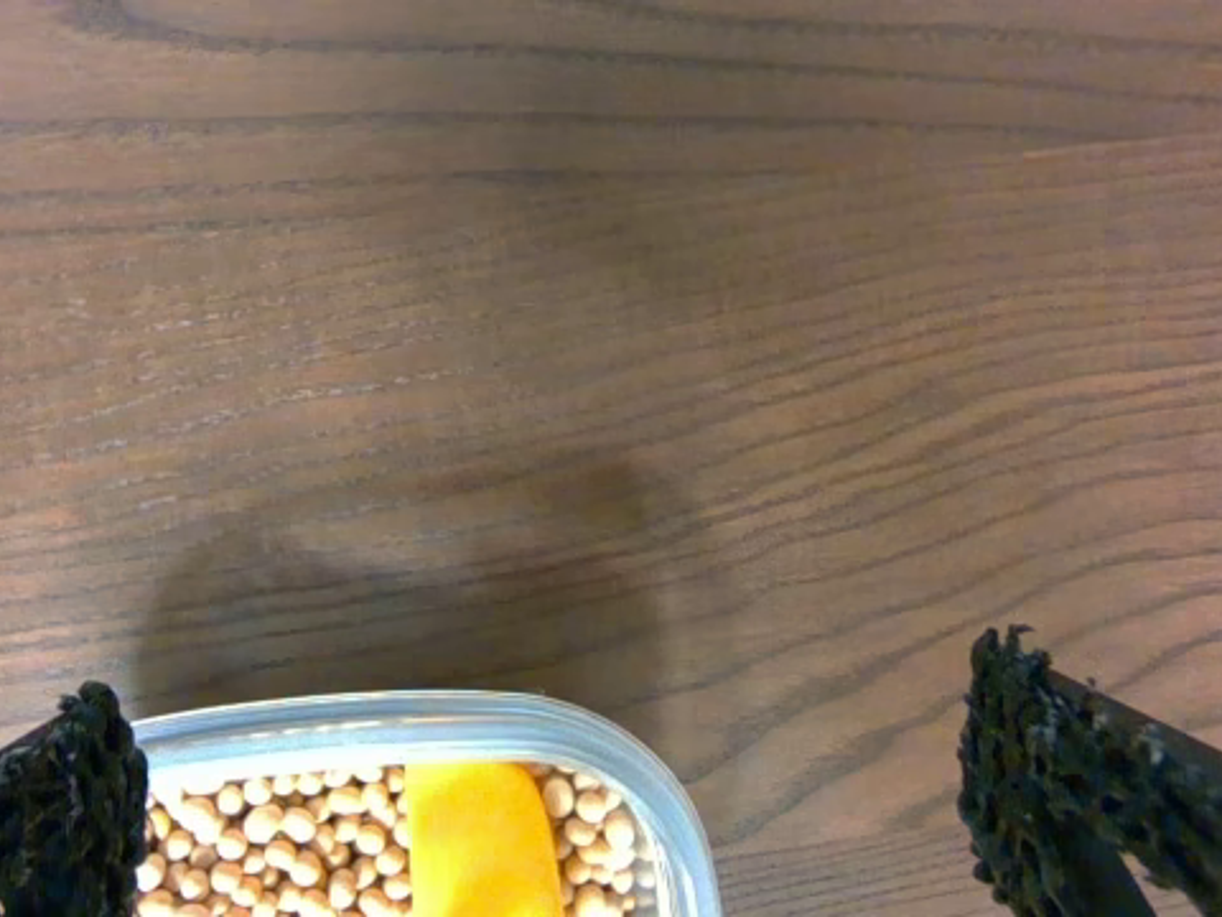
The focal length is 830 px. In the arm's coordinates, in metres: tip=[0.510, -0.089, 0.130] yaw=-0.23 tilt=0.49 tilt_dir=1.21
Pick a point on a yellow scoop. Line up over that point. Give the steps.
Yellow scoop: at (479, 829)
Spot straight below the gripper: (495, 605)
Error right in the image ≈ -0.004 m
Error up in the image ≈ -0.038 m
Image right, in the arm's axes = (cos(yaw), sin(yaw)) = (cos(-0.23), sin(-0.23)) = (0.974, -0.228)
Image up, in the arm's axes = (-sin(yaw), cos(yaw)) = (0.228, 0.974)
Move = error right · image right + error up · image up = -0.004 · (0.974, -0.228) + (-0.038) · (0.228, 0.974) = (-0.013, -0.036) m
Target = tip + move = (0.510, -0.089) + (-0.013, -0.036) = (0.497, -0.125) m
Length of the move = √((-0.013)² + (-0.036)²) = 0.038 m
Already lined up (within 0.02 m)? 0.038 ≥ 0.02, so no
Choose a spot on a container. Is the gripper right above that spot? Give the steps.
Container: at (390, 727)
Spot straight below the gripper: (495, 605)
Error right in the image ≈ -0.022 m
Error up in the image ≈ -0.015 m
Image right, in the arm's axes = (cos(yaw), sin(yaw)) = (cos(-0.23), sin(-0.23)) = (0.974, -0.228)
Image up, in the arm's axes = (-sin(yaw), cos(yaw)) = (0.228, 0.974)
Move = error right · image right + error up · image up = -0.022 · (0.974, -0.228) + (-0.015) · (0.228, 0.974) = (-0.025, -0.010) m
Target = tip + move = (0.510, -0.089) + (-0.025, -0.010) = (0.485, -0.099) m
Length of the move = √((-0.025)² + (-0.010)²) = 0.027 m
Lined up (within 0.02 m)? 0.027 ≥ 0.02, so no
